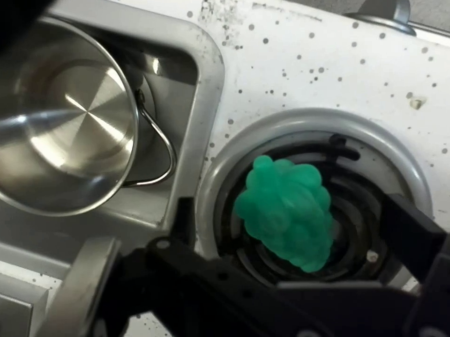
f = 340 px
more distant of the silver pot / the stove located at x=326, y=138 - the silver pot
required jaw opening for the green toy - 1.8 inches
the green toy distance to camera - 6.0 inches
